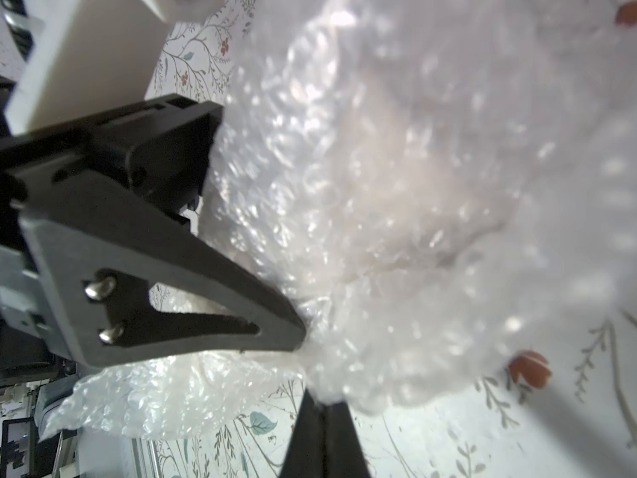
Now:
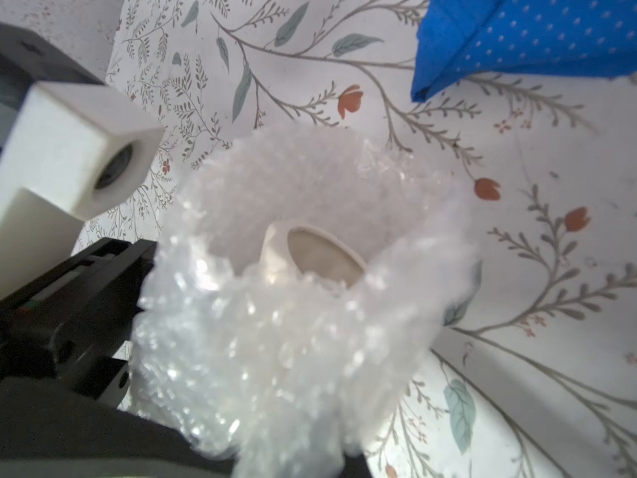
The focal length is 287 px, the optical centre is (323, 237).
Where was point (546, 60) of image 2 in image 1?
out of view
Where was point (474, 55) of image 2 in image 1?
out of view
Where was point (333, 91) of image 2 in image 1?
out of view
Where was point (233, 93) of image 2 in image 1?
out of view
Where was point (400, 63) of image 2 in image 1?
out of view
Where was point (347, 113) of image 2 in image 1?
out of view
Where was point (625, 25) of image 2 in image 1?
out of view
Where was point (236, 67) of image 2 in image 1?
out of view
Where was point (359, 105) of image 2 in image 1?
out of view
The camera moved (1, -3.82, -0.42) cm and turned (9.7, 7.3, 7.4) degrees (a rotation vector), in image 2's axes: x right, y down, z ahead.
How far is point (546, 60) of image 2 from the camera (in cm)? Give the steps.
Same point in image 1: out of view, so can't triangulate
Estimated depth ≈ 9.1 cm
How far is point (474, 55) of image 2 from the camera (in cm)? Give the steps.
Same point in image 1: out of view, so can't triangulate
Estimated depth ≈ 9.8 cm
